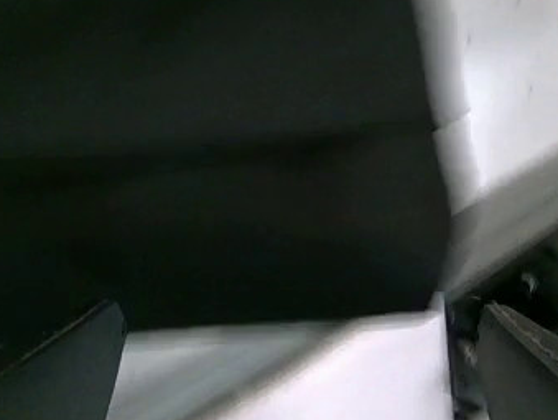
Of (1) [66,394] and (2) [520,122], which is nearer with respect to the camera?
(1) [66,394]

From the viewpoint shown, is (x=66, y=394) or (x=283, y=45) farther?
(x=283, y=45)

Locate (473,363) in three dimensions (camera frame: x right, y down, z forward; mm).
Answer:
(122, 96, 393)

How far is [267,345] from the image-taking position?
0.302 m

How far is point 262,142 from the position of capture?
0.535 ft

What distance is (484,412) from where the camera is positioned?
1.393ft

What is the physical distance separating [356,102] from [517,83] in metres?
0.267

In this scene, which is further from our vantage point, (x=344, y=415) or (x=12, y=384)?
(x=344, y=415)

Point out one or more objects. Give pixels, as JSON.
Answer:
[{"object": "clothing", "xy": [102, 74]}]

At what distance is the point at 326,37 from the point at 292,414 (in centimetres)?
20.7

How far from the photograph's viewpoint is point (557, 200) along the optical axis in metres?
0.450

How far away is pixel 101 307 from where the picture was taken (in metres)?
0.142

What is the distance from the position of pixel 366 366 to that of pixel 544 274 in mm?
150

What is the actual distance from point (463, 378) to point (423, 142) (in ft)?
0.893

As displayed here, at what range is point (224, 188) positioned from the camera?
0.168 meters

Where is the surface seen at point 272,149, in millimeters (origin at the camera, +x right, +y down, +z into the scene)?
(-1, -15, 164)

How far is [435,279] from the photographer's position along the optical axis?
0.174 meters

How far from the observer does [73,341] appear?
0.124m
